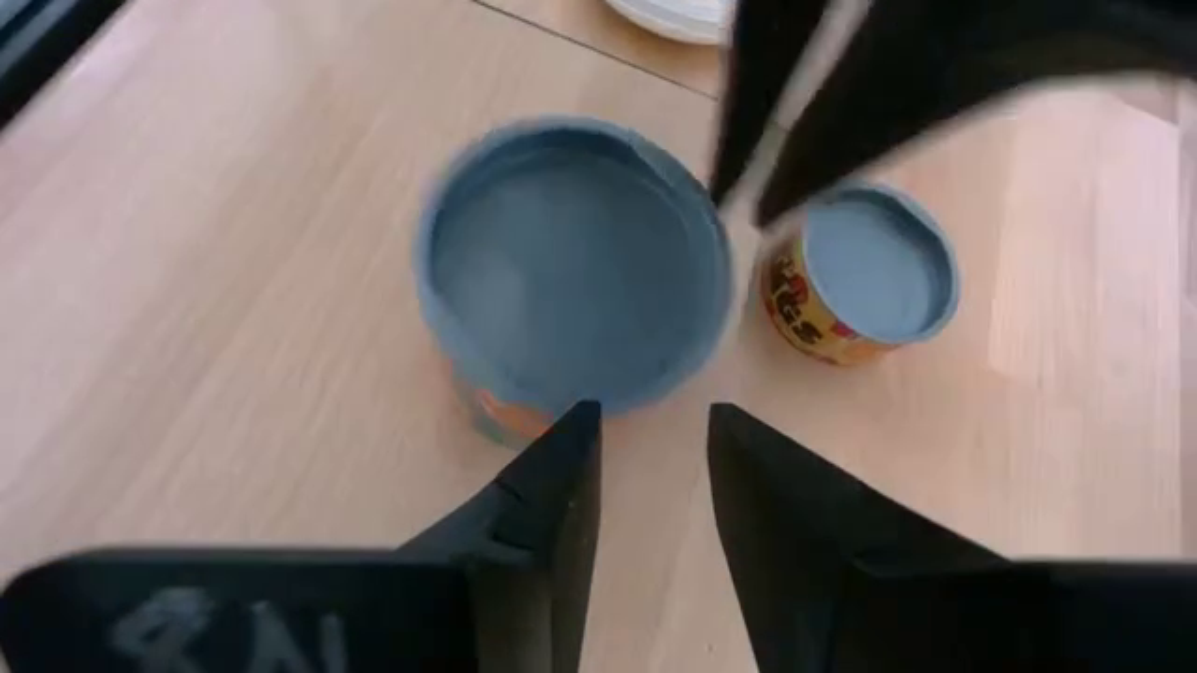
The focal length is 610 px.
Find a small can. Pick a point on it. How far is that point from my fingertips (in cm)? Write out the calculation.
Where the fingertips would meet: at (655, 440), depth ≈ 10.9 cm
Small can: at (857, 279), depth ≈ 22.9 cm
Forward = object depth - fingertip depth = 22.9 - 10.9 = 12.0 cm
Right of the fingertips ≈ 8.8 cm
Down from the fingertips ≈ -4.0 cm
Total distance = √(forward² + right² + down²) = √(12.0² + 8.8² + (-4.0)²) = 15.4 cm
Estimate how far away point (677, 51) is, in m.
0.235
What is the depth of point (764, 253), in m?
0.254
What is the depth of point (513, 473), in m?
0.076
